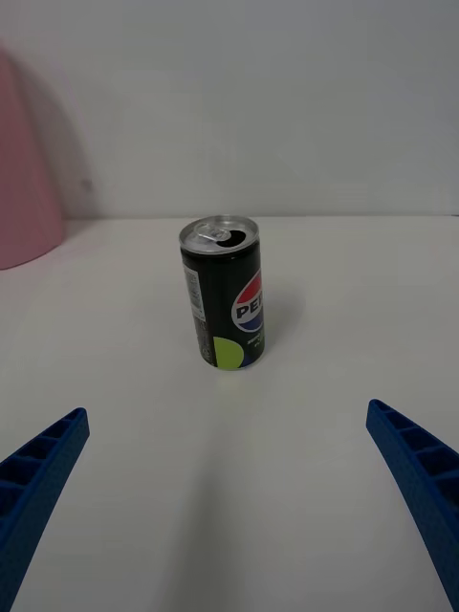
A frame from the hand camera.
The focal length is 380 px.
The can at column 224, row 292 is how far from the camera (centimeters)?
24.1 cm.

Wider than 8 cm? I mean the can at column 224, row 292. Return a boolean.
False

